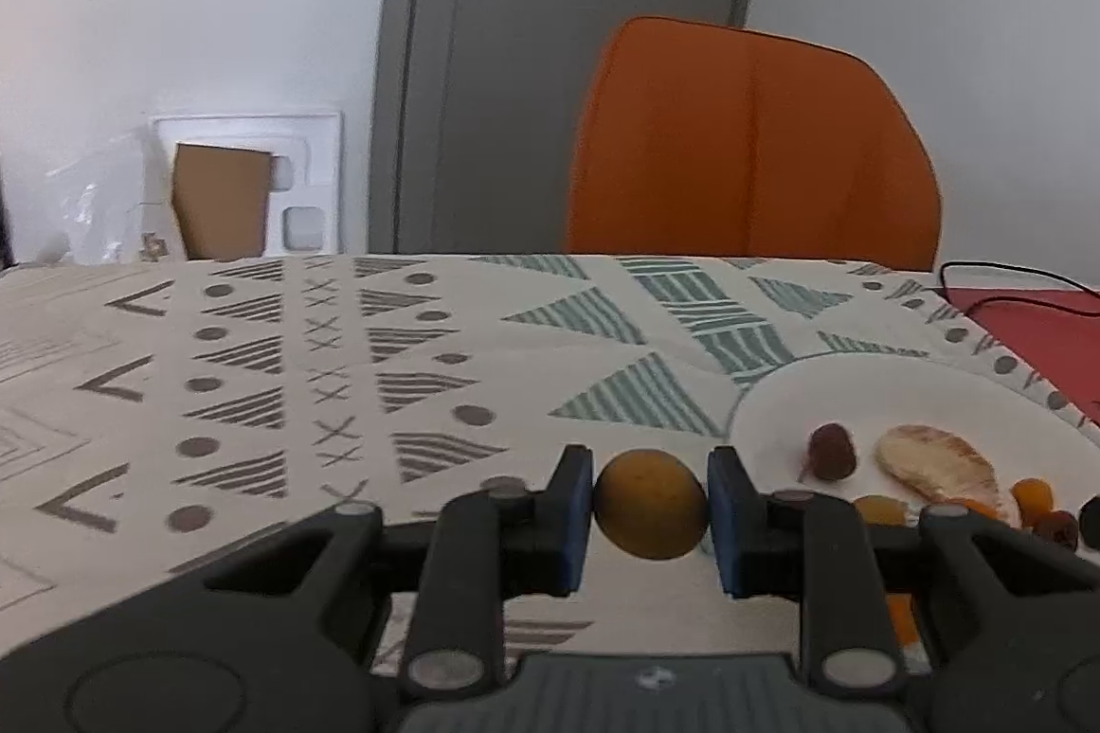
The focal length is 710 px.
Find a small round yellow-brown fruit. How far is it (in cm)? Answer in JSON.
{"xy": [648, 499], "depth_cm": 12.6}
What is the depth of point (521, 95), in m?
1.582
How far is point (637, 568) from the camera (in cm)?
24.5
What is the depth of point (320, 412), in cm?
28.5
